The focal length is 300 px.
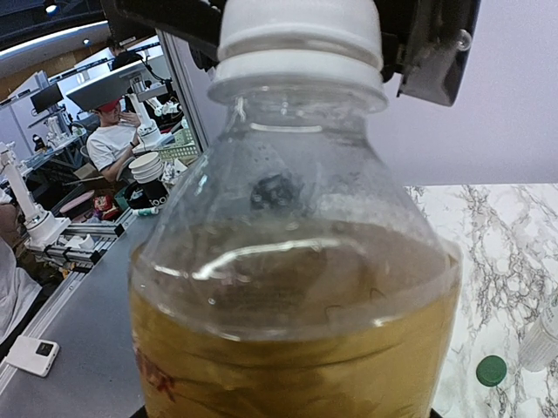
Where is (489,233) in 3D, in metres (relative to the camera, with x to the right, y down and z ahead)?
(0.397, 0.050, 0.446)

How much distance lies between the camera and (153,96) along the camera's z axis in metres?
0.842

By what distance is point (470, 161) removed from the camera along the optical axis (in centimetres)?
58.7

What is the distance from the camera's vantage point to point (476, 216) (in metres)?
0.492

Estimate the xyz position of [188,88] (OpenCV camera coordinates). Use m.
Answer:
(-0.206, -0.294, 0.691)

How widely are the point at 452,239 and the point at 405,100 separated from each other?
300 mm

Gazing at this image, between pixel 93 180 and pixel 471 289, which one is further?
pixel 93 180

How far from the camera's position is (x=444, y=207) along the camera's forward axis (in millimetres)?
539

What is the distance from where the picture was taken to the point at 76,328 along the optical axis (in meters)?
0.484

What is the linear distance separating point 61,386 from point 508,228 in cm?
85.8

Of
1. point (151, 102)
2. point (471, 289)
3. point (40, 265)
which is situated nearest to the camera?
point (471, 289)

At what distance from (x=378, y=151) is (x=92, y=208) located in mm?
2501

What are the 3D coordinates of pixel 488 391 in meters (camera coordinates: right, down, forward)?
(0.259, 0.220, 0.244)

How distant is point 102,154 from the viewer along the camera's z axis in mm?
1659

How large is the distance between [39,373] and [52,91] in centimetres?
318.1

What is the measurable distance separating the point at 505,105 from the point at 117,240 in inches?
39.08

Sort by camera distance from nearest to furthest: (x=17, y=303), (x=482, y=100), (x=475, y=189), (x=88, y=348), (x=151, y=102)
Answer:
(x=88, y=348)
(x=482, y=100)
(x=475, y=189)
(x=17, y=303)
(x=151, y=102)

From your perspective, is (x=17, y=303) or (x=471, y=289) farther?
(x=17, y=303)

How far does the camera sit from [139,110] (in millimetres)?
1218

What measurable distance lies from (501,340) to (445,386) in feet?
0.349

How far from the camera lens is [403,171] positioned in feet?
2.150

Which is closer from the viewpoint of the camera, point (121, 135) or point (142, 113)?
point (142, 113)

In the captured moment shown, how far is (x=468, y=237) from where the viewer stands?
1.498ft
